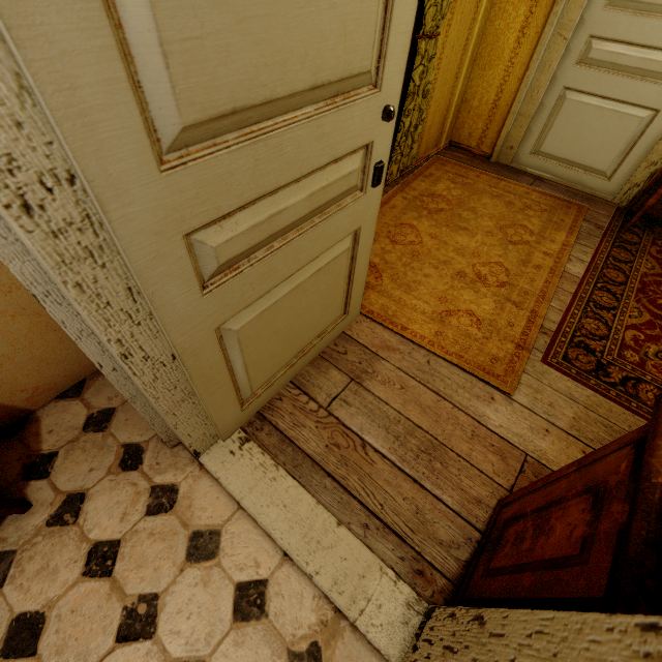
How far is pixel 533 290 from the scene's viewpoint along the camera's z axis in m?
2.45

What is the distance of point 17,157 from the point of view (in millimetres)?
536

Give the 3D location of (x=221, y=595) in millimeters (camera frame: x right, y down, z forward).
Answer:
(-417, 1011, 1266)

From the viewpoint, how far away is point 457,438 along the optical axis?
5.62 feet

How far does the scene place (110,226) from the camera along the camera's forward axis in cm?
67

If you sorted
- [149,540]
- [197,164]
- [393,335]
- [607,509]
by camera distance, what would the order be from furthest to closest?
[393,335] > [149,540] > [607,509] > [197,164]

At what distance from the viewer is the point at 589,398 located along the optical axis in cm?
191

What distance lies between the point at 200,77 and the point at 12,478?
184cm

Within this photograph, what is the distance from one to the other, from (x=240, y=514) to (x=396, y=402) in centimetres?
94

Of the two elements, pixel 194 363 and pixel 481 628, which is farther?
pixel 194 363

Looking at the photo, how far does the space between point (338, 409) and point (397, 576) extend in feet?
2.49

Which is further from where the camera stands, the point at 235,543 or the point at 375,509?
the point at 375,509

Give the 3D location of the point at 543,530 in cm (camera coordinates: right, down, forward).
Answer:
(65, 61, 102)

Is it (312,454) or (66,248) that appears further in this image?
(312,454)

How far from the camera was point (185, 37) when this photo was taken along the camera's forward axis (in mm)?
603

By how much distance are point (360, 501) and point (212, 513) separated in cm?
65

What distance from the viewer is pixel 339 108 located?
39.8 inches

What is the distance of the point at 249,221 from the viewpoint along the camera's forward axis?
97 centimetres

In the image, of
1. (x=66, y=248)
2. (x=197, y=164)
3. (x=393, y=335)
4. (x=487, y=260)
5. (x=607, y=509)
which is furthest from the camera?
(x=487, y=260)

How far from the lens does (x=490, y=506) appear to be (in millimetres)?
1518

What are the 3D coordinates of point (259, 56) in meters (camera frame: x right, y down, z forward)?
(-0.16, -0.60, 0.73)

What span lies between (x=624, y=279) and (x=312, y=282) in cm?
264

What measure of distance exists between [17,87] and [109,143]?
0.41 ft
